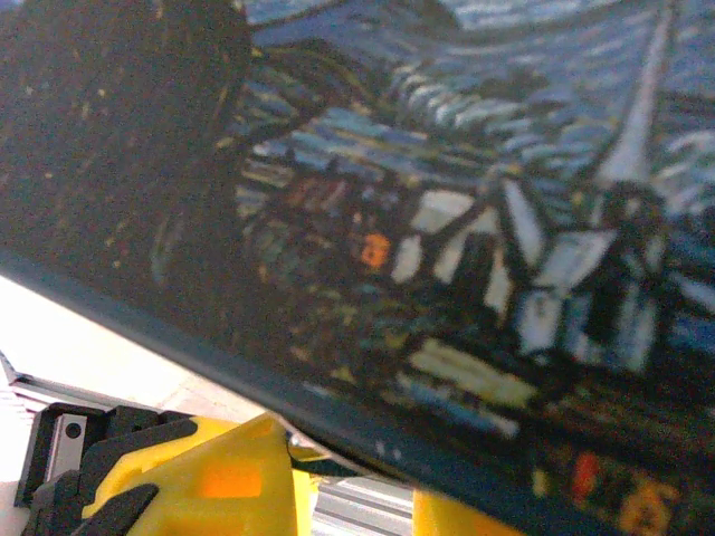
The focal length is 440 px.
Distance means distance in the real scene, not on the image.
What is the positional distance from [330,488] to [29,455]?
0.215 m

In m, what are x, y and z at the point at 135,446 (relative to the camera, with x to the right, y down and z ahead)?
(-0.070, 0.057, 0.140)

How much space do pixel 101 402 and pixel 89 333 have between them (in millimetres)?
121

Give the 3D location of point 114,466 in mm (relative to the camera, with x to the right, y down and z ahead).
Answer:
(-75, 62, 137)

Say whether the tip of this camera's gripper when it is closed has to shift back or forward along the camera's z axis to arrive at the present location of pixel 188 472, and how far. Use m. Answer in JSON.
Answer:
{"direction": "back", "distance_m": 0.026}

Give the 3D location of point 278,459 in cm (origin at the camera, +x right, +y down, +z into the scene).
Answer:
(-1.2, 3.0, 6.9)

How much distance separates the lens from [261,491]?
6.2 centimetres

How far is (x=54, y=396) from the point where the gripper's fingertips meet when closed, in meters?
0.598

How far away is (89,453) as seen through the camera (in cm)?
14.3

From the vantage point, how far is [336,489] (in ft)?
1.044

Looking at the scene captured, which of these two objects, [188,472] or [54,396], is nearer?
[188,472]

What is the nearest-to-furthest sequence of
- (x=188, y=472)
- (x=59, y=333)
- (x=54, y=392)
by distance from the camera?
(x=188, y=472), (x=59, y=333), (x=54, y=392)

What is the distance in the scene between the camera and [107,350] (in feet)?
1.290

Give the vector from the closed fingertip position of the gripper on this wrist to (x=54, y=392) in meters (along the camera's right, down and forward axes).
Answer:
(-0.370, 0.117, 0.445)

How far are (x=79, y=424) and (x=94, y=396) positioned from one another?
1.182ft

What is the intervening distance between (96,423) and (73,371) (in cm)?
34.9

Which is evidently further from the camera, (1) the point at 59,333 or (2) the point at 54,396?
(2) the point at 54,396

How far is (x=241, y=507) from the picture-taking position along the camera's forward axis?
0.190 ft

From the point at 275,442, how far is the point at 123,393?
0.421 m

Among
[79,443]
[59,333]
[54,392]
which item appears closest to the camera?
[79,443]

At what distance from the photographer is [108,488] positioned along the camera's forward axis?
133 mm

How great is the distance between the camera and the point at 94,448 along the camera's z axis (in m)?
0.144

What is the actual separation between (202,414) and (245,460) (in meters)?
0.330

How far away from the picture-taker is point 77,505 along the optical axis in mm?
134

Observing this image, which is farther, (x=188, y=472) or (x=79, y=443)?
(x=79, y=443)

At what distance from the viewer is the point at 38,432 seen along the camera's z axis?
15.9 cm
